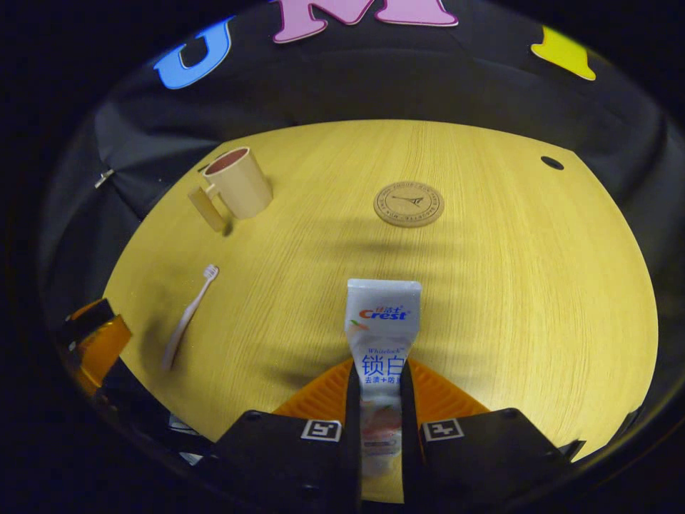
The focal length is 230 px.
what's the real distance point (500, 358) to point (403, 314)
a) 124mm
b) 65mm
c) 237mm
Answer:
a) 124mm
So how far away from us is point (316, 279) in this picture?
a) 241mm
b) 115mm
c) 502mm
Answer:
a) 241mm
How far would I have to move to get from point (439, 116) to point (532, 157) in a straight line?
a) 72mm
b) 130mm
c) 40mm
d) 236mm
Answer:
d) 236mm
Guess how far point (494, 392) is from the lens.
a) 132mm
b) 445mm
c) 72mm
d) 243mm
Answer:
a) 132mm
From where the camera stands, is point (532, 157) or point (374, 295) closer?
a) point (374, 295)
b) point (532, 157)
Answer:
a) point (374, 295)
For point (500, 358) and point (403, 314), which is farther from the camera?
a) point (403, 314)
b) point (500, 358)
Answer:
b) point (500, 358)
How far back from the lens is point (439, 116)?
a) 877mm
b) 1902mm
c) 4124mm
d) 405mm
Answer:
d) 405mm
